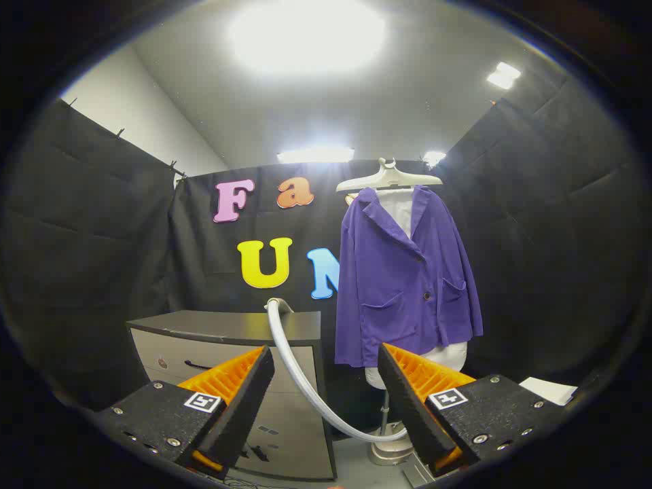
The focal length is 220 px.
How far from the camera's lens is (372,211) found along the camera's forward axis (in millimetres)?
650

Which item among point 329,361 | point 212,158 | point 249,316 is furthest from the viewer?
point 212,158

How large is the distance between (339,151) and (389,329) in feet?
10.092

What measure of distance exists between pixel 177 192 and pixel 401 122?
2634mm

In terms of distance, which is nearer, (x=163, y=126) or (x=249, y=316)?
(x=249, y=316)

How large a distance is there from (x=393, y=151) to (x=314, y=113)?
1.429 m

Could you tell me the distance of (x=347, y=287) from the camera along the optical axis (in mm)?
614

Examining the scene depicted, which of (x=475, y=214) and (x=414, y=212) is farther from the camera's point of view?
(x=475, y=214)

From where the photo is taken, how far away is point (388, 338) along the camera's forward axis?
54.2cm

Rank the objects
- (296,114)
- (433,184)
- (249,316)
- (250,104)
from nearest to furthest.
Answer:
(249,316) → (433,184) → (250,104) → (296,114)

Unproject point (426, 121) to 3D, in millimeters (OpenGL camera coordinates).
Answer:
(1302, 1837, -2250)

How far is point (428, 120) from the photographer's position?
2.218 metres

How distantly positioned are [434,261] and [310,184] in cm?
100.9

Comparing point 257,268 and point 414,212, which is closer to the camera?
point 414,212

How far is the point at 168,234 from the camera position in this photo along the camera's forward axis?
113.7 cm

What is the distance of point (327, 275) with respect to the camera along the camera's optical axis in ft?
3.706

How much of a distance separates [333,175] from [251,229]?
66.3cm

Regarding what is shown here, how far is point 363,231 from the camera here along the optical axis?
0.647 m

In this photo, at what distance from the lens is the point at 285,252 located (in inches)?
47.50

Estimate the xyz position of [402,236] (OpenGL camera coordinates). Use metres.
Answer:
(0.221, 0.030, -0.619)

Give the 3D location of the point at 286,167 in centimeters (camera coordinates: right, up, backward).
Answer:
(-26.1, 60.0, -140.9)

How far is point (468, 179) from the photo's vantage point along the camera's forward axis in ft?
3.745

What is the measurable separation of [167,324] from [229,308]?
26.38 inches
